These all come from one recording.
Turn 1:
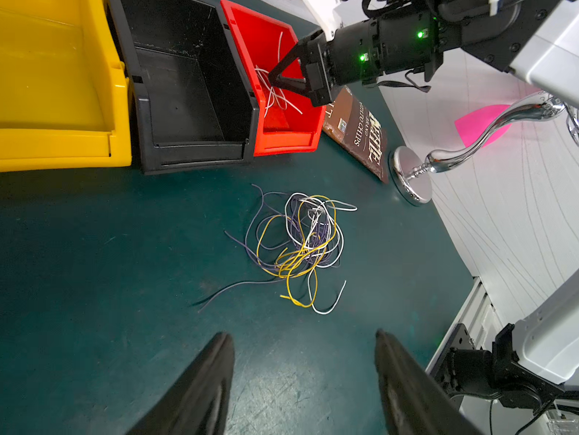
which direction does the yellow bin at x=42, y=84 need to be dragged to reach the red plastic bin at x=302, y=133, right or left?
Right
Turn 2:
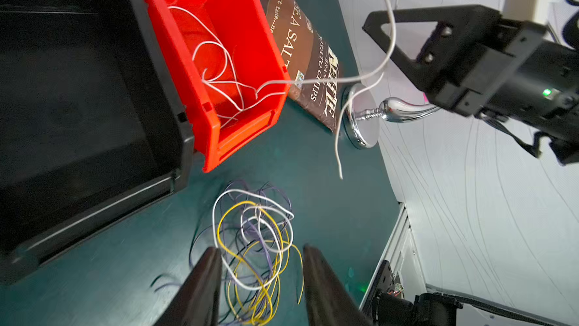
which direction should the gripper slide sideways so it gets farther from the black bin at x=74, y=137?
Right
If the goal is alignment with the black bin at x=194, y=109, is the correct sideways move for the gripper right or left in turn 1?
Left
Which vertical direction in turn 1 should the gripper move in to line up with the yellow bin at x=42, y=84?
Up
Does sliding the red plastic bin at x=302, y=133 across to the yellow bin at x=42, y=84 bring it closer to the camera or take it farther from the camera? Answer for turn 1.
Closer
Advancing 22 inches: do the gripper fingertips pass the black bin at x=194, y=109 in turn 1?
Yes
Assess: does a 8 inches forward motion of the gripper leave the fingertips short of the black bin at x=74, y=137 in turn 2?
No
